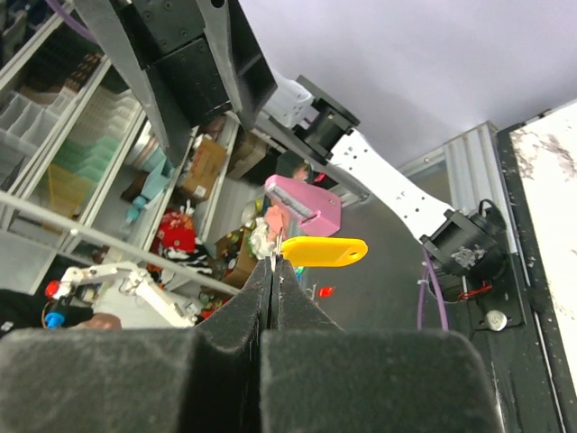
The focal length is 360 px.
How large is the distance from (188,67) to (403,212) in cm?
35.5

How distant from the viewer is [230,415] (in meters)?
0.055

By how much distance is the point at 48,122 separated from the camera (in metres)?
1.869

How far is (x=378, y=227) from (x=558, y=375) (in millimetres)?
417

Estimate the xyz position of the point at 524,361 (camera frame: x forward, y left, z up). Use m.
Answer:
(0.466, -0.311, -0.190)

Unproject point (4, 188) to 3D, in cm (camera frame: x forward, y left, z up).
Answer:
(166.1, 136.3, 14.0)

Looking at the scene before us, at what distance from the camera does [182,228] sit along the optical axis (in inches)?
79.31

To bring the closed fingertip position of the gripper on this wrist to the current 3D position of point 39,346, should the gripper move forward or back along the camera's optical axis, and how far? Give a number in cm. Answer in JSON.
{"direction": "back", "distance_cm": 11.6}

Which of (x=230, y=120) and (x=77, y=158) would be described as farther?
(x=230, y=120)

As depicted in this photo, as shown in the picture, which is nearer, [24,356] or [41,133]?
[24,356]

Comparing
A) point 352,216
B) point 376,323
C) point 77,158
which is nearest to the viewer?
point 376,323

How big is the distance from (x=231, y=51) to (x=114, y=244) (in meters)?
1.854

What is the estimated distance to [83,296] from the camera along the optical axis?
1976mm

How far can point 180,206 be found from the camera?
2180 mm

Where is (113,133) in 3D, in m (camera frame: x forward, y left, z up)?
(2.149, 1.087, 0.516)

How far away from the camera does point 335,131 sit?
0.518 meters

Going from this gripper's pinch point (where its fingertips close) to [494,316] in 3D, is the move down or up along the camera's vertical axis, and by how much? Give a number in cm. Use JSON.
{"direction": "down", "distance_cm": 12.4}

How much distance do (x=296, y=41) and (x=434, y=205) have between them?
35.9 centimetres

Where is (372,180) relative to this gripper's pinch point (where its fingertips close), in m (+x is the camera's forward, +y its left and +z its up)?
(0.359, -0.123, 0.073)

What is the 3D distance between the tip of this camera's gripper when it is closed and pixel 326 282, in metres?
0.702

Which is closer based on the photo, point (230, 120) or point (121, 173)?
point (121, 173)

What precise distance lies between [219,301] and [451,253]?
1944 mm

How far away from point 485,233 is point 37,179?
191.3 cm

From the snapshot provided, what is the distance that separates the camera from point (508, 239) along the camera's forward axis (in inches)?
21.81

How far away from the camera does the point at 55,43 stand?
81.54 inches

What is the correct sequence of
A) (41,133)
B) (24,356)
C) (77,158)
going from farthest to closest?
(77,158) → (41,133) → (24,356)

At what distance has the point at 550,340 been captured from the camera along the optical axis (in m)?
0.458
